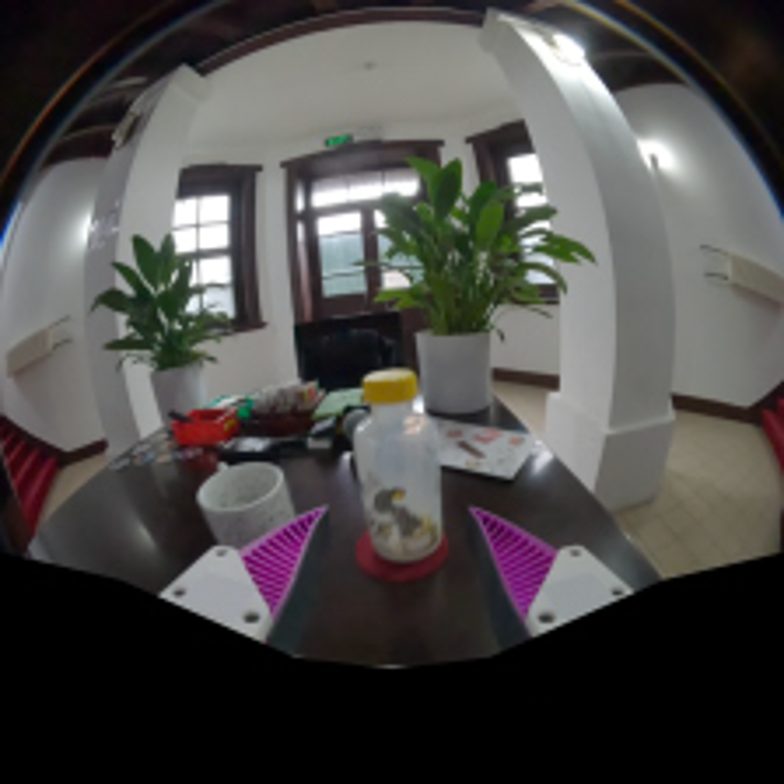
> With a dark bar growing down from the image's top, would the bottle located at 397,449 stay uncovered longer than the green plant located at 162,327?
Yes
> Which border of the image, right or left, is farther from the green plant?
Right
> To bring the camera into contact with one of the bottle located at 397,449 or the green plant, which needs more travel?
The green plant
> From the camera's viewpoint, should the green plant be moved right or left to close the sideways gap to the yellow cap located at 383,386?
Right
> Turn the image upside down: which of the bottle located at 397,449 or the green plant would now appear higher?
The bottle
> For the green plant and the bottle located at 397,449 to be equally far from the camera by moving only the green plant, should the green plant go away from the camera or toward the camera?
Toward the camera
